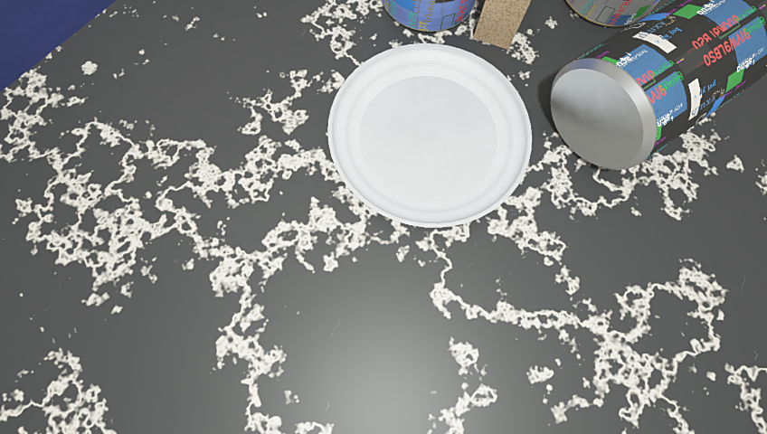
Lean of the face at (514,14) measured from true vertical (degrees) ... 0 degrees
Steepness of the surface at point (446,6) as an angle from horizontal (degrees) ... 90 degrees
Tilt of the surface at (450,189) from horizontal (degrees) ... 0 degrees
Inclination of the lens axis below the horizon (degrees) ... 74 degrees
